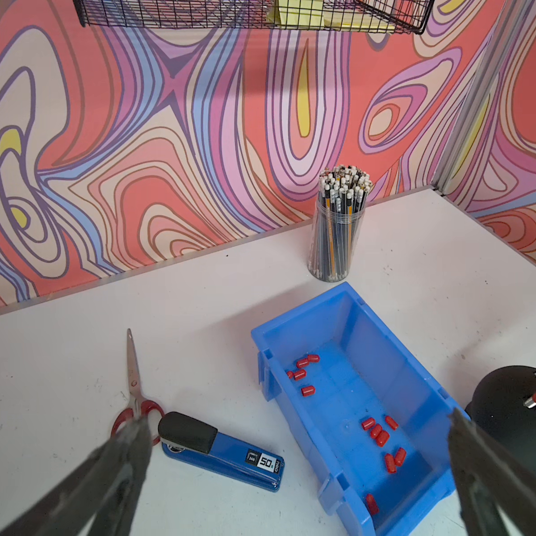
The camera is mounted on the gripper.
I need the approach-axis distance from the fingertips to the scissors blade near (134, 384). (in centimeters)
24.0 centimeters
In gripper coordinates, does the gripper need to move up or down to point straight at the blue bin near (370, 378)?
down
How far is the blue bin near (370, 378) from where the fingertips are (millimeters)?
375 millimeters
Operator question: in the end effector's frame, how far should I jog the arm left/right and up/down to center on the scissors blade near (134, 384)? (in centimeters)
left by 22.5 centimeters, down by 24.2 centimeters
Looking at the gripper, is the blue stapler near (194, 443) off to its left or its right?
left
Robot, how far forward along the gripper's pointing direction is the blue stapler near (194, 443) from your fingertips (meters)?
0.146 meters
